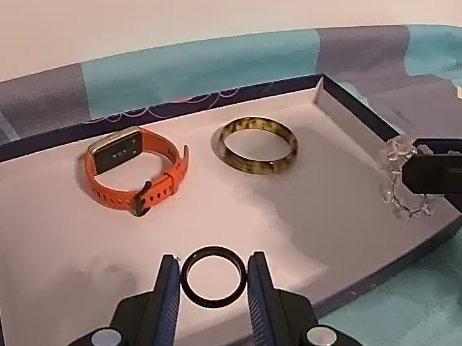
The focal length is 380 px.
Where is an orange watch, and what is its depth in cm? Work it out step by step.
Location: (126, 145)
Edges: (86, 150), (177, 189)
Apparent size = √((177 - 86)² + (189 - 150)²) = 99 px
Actual size ≈ 6.8 cm
Distance from the camera = focal length × actual size / apparent size = 380 × 6.8 / 99 = 26.1 cm
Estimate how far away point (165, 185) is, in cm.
24.3
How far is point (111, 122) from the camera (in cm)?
27.4
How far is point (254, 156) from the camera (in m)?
0.290
